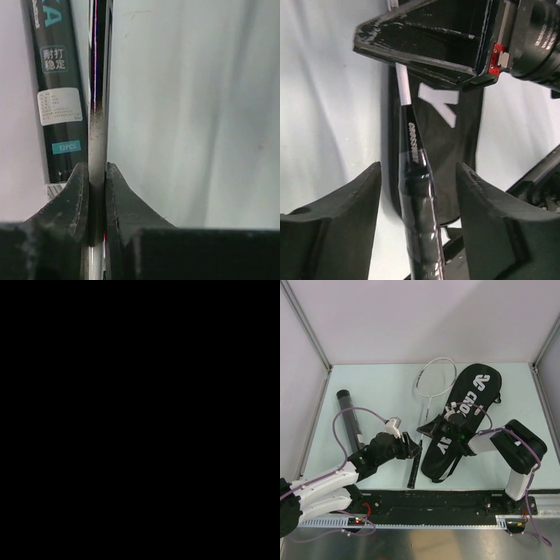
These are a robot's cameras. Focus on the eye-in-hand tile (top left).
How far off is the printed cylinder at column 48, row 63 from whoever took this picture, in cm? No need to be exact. It's roughly 37cm from the lens.
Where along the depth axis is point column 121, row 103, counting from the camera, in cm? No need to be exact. Somewhere near 31cm.
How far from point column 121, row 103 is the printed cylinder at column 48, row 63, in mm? About 134mm apart.
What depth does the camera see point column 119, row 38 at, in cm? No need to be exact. Somewhere near 29cm.
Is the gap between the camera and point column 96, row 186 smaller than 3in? No.
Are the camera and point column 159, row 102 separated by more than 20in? No.
